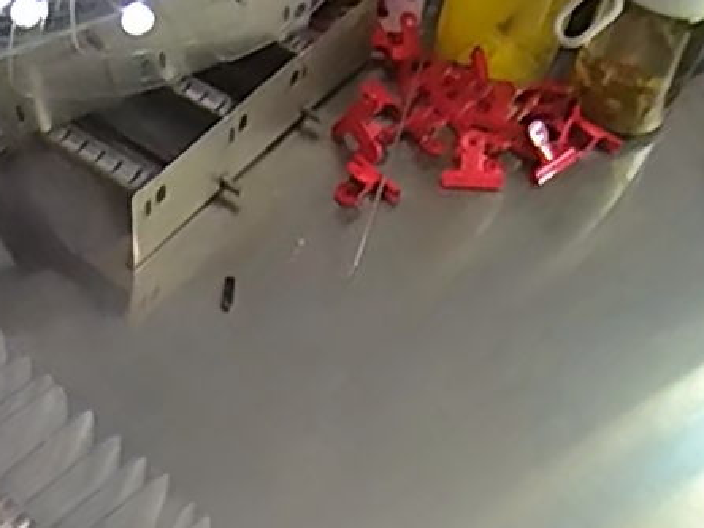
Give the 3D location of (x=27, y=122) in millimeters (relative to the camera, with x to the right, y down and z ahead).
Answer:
(-173, -75, 509)

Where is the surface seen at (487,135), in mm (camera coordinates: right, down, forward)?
(86, -82, 640)

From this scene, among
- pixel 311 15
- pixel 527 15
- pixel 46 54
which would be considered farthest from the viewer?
pixel 527 15

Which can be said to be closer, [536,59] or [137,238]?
[137,238]

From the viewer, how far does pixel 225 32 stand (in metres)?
0.558

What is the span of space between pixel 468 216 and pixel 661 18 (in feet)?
0.599

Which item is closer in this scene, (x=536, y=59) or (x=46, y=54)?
(x=46, y=54)

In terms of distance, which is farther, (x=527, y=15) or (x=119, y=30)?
(x=527, y=15)

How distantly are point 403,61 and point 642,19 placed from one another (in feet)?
0.513

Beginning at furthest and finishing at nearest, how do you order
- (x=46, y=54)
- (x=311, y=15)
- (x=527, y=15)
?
1. (x=527, y=15)
2. (x=311, y=15)
3. (x=46, y=54)

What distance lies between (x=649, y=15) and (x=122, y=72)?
0.322m

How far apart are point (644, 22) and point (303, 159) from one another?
22.6 cm

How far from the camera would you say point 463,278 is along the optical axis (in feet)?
2.492

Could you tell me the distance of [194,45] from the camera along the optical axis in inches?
21.71

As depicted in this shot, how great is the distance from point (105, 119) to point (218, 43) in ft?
0.414

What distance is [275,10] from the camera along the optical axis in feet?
1.875

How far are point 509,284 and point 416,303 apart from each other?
0.246 ft

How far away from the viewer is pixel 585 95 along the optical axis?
2.175 ft

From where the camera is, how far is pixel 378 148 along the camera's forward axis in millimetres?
618

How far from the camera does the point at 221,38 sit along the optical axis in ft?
1.833

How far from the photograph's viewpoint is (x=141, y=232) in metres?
0.523

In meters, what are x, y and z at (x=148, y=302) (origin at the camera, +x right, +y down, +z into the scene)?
(-0.123, 0.023, 0.585)

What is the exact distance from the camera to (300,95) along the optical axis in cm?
62.1
